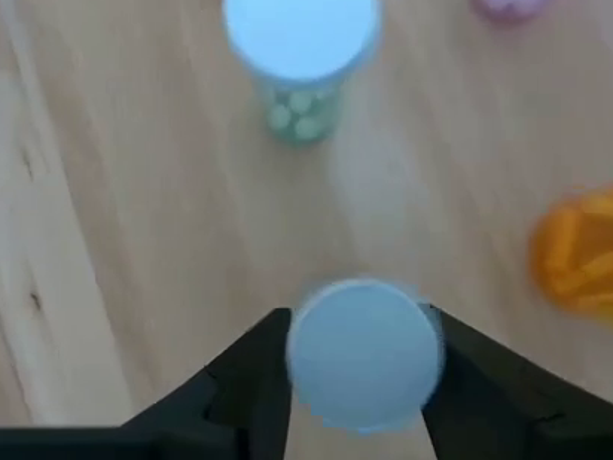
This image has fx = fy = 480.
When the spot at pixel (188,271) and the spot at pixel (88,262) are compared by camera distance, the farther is the spot at pixel (88,262).
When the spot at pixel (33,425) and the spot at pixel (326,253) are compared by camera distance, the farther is the spot at pixel (33,425).
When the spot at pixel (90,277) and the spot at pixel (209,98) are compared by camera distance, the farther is the spot at pixel (90,277).
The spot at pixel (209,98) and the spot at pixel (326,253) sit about 5.6 cm from each other.
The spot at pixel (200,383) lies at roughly 6.8 cm from the camera.
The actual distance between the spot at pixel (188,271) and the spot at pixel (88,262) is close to 17.5 cm.
